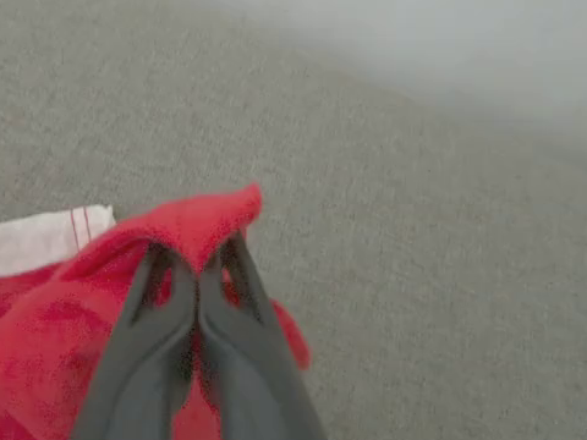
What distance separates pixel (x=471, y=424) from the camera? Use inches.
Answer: 9.0 inches
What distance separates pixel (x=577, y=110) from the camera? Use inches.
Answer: 17.9 inches
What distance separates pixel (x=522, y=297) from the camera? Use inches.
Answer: 10.2 inches
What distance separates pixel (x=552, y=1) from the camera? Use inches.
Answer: 15.3 inches
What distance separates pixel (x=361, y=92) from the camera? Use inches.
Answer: 11.7 inches
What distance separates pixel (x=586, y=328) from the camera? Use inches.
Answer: 10.2 inches
